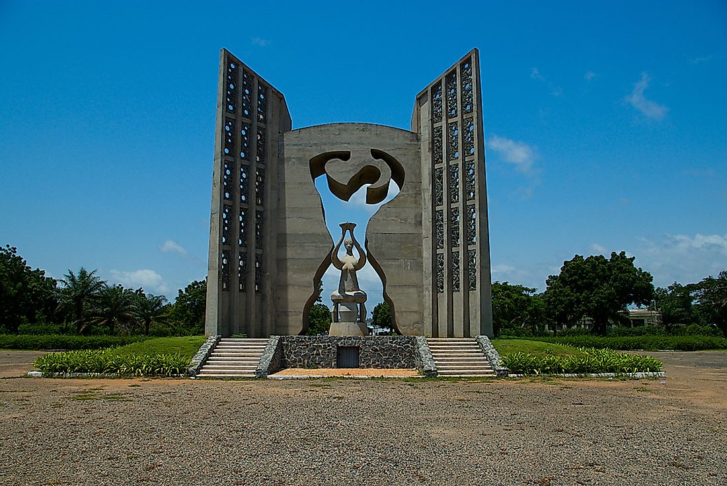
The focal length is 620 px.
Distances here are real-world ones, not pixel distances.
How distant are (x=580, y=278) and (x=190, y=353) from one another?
3346 cm

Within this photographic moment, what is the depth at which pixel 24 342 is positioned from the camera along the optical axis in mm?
29812

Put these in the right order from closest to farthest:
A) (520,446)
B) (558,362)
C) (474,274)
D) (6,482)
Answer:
(6,482), (520,446), (558,362), (474,274)

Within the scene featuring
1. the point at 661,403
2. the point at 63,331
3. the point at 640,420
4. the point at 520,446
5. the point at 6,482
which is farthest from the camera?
the point at 63,331

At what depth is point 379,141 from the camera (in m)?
22.0

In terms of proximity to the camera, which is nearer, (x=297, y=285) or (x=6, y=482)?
(x=6, y=482)

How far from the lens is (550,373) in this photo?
1606cm

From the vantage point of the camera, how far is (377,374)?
16328 mm

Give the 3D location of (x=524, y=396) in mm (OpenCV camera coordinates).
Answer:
(3086, 2940, 11867)

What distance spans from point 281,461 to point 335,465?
1.95ft

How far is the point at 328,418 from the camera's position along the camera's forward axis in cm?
923

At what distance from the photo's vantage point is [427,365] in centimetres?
1631

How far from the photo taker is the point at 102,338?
2977cm

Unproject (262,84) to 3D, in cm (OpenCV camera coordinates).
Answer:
(-362, -566, 2208)

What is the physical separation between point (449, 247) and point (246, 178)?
722 cm

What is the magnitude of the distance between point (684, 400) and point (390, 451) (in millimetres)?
7193

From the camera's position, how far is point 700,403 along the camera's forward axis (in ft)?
36.6

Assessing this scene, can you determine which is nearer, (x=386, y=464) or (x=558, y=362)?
(x=386, y=464)

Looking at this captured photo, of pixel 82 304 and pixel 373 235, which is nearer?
pixel 373 235

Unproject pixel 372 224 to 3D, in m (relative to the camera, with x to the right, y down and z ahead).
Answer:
(0.31, -0.63, 21.23)

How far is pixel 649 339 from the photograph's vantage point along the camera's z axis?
32688mm

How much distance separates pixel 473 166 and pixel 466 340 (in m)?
5.65

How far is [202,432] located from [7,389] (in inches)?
282
